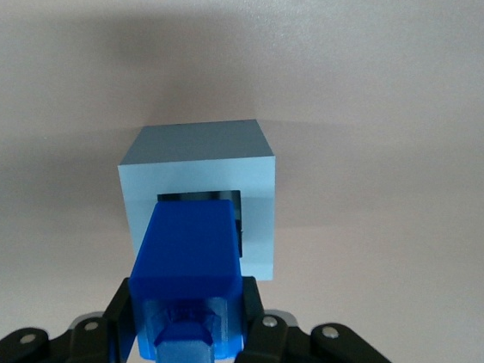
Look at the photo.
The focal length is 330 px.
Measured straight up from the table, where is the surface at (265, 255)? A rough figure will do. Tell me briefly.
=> The surface at (265, 255) is 78 mm above the table.
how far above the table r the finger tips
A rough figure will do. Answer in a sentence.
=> To bring its tips level with the table, the hand must descend 135 mm.
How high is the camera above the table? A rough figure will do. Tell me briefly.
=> The lens's height over the table is 256 mm.
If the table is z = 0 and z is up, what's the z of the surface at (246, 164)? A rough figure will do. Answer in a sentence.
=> Measured up from the table, the surface at (246, 164) is at 80 mm.
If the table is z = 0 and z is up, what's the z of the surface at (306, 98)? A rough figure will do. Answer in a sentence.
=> Measured up from the table, the surface at (306, 98) is at 0 mm.
